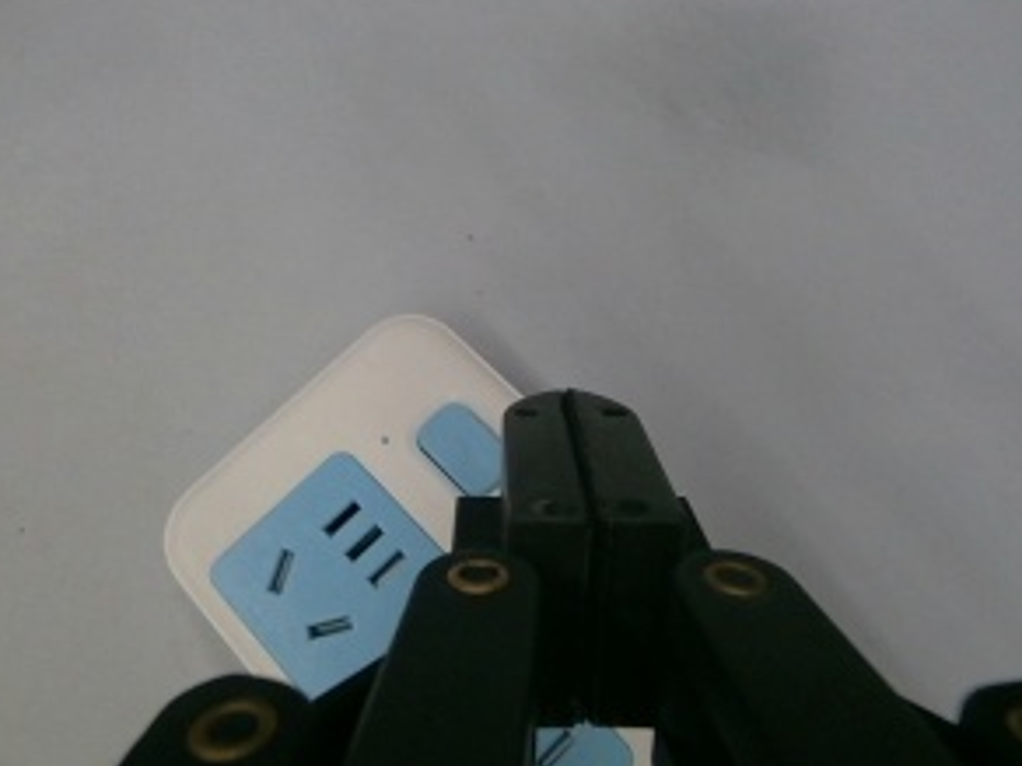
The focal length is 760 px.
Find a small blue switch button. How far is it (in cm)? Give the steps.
Pixel: (456, 438)
Opposite edges: (444, 472), (489, 427)
Apparent size = sqrt((489 - 444)^2 + (472 - 427)^2) = 64 px
Physical size: about 1.2 cm
Depth = focal length * physical size / apparent size = 760 * 1.2 / 64 = 14.2 cm
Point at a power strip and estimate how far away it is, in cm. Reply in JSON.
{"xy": [309, 526], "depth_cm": 13.9}
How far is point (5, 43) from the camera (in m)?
0.221
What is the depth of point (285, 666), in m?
0.131
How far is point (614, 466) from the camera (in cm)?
8.6
